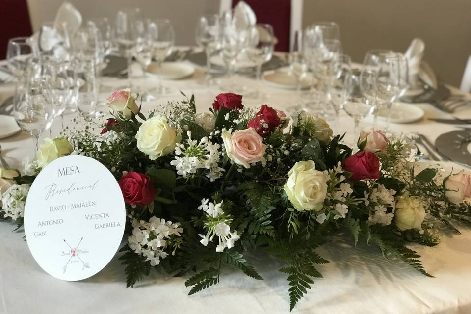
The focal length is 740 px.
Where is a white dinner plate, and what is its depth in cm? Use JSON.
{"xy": [285, 79], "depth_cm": 195.0}
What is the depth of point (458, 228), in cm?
127.1
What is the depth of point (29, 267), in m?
1.157
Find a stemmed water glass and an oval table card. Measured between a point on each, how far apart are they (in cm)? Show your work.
Stemmed water glass: pixel (33, 105), depth ≈ 133.7 cm
Oval table card: pixel (74, 218), depth ≈ 114.5 cm
Offset in the image plane ≈ 22.0 cm
Depth offset = 133.7 - 114.5 = 19.2 cm
Straight-line distance = √(offset in the image plane² + depth offset²) = √(22.0² + 19.2²) = 29.2 cm
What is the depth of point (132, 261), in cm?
113.7
